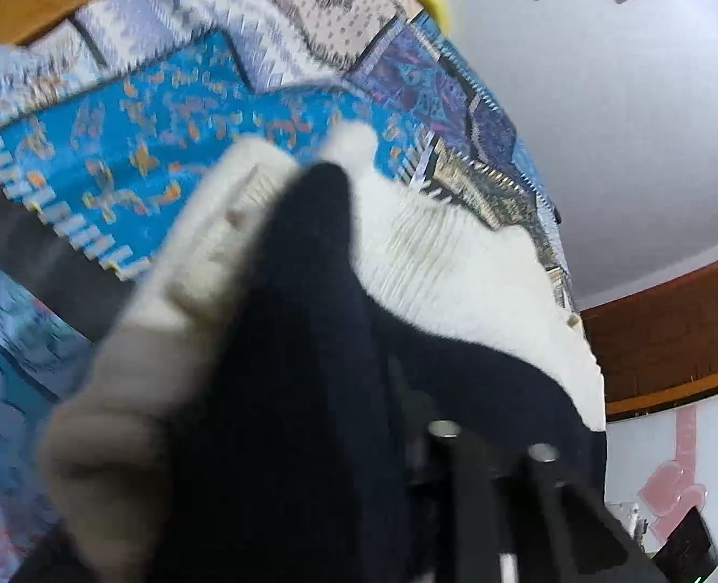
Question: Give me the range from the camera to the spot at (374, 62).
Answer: approximately 13.7 inches

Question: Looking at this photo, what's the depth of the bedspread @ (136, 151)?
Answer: approximately 4.5 inches

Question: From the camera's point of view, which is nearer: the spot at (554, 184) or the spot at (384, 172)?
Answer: the spot at (384, 172)

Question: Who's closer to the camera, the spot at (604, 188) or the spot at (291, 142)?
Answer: the spot at (291, 142)

